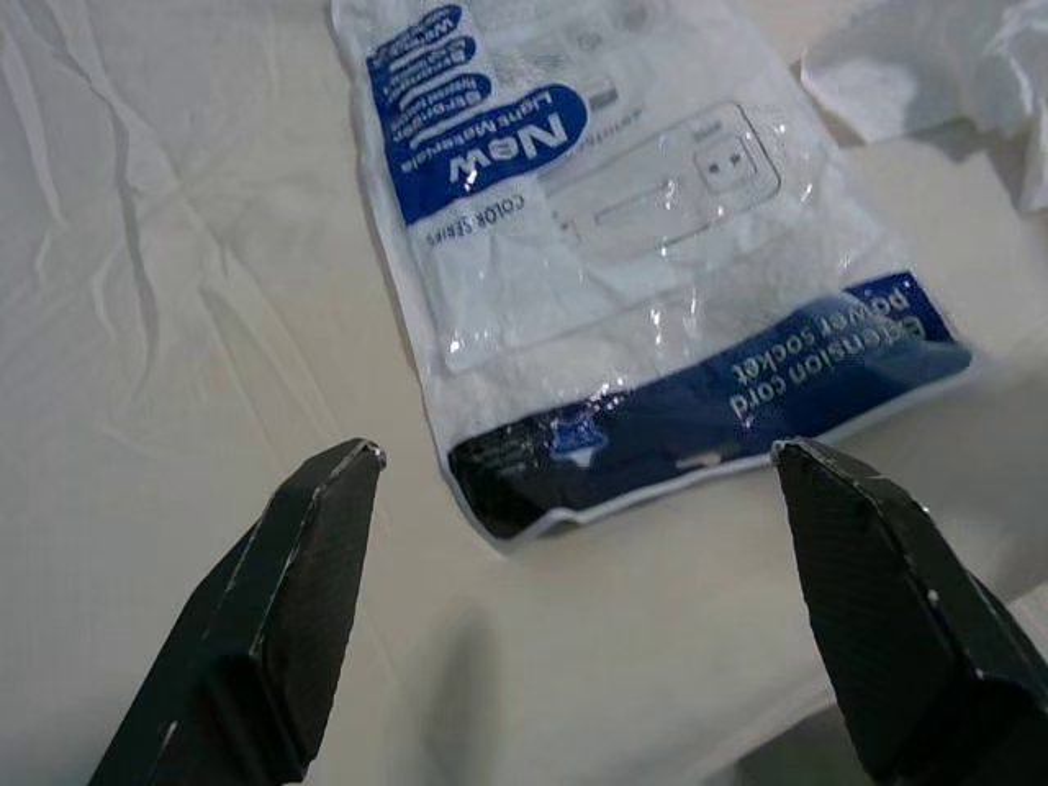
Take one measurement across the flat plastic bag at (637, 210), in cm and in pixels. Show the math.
Actual size ~ 18.6 cm
Edge pixels: (393, 281), (838, 152)
Size in the image = sqrt((838 - 393)**2 + (281 - 152)**2) = 463 px
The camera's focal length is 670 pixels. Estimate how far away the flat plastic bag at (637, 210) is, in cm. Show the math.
Depth = focal length * actual size / size in the image = 670 * 18.6 / 463 = 26.9 cm
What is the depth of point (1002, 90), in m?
0.251
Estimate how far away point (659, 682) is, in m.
0.212
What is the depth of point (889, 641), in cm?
7.4
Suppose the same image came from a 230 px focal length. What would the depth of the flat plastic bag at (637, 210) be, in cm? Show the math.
Depth = focal length * actual size / size in the image = 230 * 18.6 / 463 = 9.2 cm
